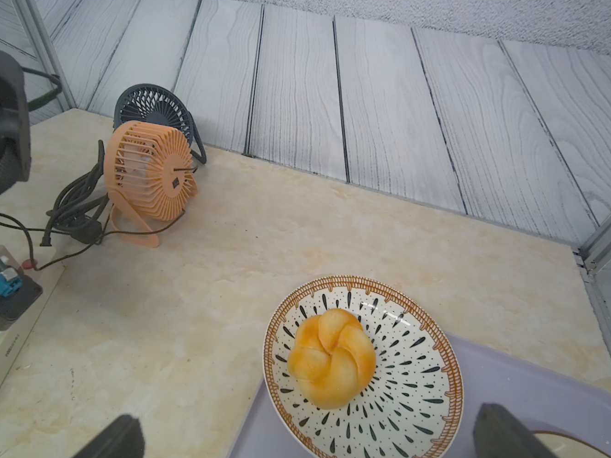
What is the fingertip distance to the patterned plate seen at column 382, row 438?
Right now, the patterned plate seen at column 382, row 438 is 23.9 cm from the gripper tips.
The gripper must shift which way to line up with the orange fan seen at column 147, row 168, left or right?
In this image, the orange fan seen at column 147, row 168 sits on the gripper's left.
Measured only along the gripper's pointing direction, how far away from the fingertips is the orange fan seen at column 147, row 168?
The along-axis distance from the fingertips to the orange fan seen at column 147, row 168 works out to 33.7 cm.
